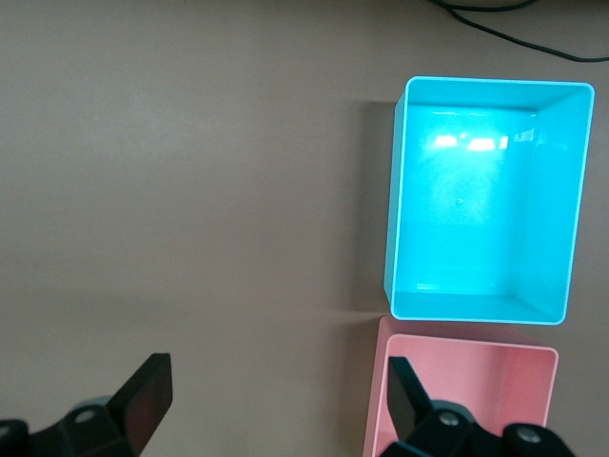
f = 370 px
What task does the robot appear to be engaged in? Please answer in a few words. Possibly handling or sorting into bins.
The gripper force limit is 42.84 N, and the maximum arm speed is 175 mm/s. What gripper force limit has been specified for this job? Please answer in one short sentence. The specified gripper force limit is 42.84 N.
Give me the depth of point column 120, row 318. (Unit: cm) approx. 61.5 cm
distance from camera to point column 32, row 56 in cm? approx. 56.4 cm
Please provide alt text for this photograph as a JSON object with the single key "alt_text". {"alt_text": "Overhead view of an empty blue bin beside a pink bin on a grey surface, with black gripper fingers at the lower edge."}
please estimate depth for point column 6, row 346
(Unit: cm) approx. 62.4 cm
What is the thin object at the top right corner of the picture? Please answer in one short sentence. It appears to be a black cable.
